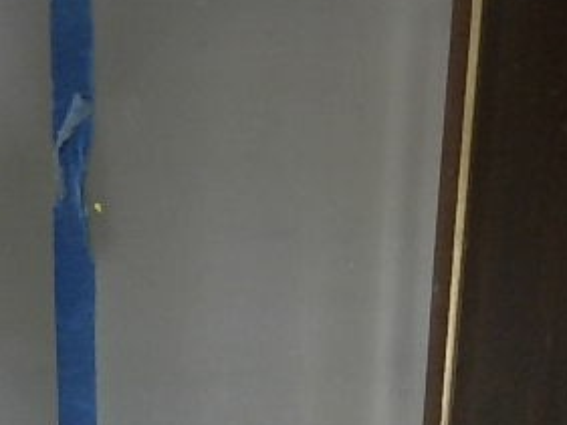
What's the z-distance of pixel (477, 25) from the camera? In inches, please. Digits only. 9.6
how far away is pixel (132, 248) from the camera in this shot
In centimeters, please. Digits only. 24.3
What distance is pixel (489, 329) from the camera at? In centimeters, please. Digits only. 24.3
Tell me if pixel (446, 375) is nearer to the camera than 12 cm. No.
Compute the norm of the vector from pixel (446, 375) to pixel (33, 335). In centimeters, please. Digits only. 11.5
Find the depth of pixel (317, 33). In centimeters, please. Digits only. 24.7
